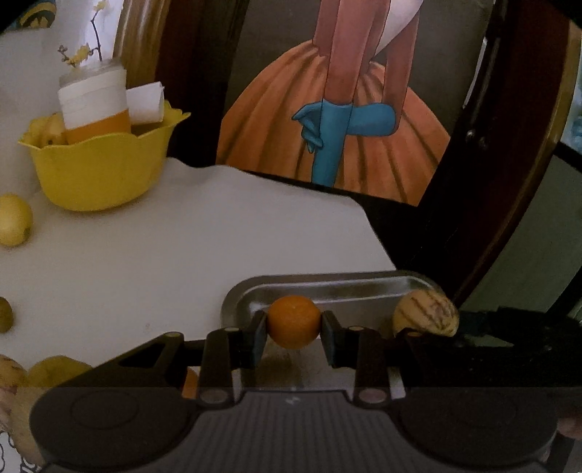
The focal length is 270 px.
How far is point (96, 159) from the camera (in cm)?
18.5
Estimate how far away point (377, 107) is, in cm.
56.2
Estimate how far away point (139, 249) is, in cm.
22.6
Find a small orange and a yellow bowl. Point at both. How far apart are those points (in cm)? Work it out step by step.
Small orange: at (294, 319), depth ~ 14.4 cm
Yellow bowl: at (100, 173), depth ~ 20.2 cm
Gap in the image plane ~ 21.7 cm
Depth gap = 20.2 - 14.4 = 5.8 cm
Total distance = sqrt(gap in the image plane**2 + depth gap**2) = sqrt(21.7**2 + 5.8**2) = 22.5 cm
